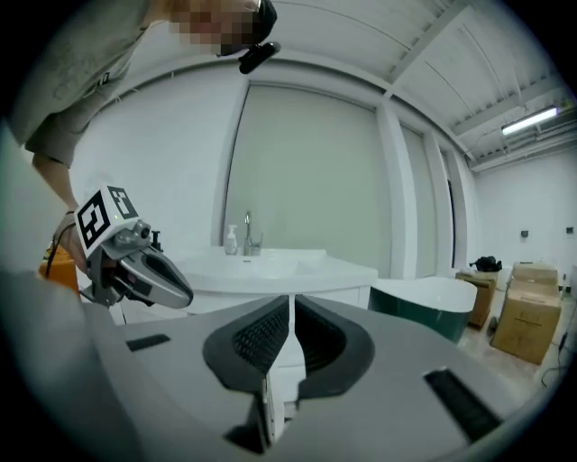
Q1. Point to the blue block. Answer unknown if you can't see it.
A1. unknown

Q2. Compare the spot at (352, 221) with the sink at (270, 266): which one is closer to the camera? Tell me briefly. Answer unknown if you can't see it.
A2. That's the sink at (270, 266).

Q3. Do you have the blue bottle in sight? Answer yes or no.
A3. No.

